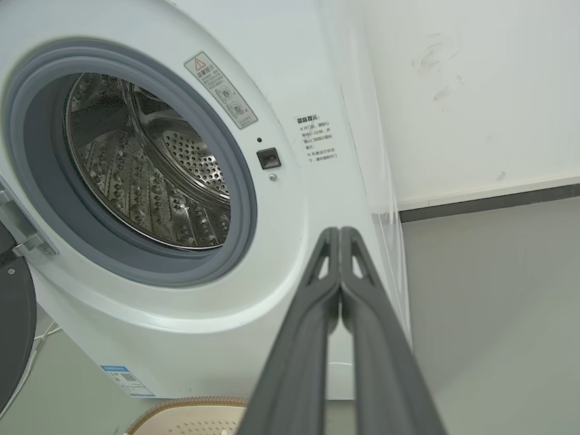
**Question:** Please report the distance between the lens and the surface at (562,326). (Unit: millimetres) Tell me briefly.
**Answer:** The distance between the lens and the surface at (562,326) is 536 mm.

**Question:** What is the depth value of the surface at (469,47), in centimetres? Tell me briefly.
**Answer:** The surface at (469,47) is at a depth of 72 cm.

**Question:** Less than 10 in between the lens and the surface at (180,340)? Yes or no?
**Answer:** no

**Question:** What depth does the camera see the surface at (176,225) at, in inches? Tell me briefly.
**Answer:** The range from the camera to the surface at (176,225) is 32 in.

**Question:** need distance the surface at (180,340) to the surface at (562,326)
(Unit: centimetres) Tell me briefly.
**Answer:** From the surface at (180,340) to the surface at (562,326) it is 70 cm.

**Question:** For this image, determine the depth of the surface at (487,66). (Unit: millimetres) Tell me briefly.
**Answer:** Relative to the camera, the surface at (487,66) sits at a depth of 727 mm.

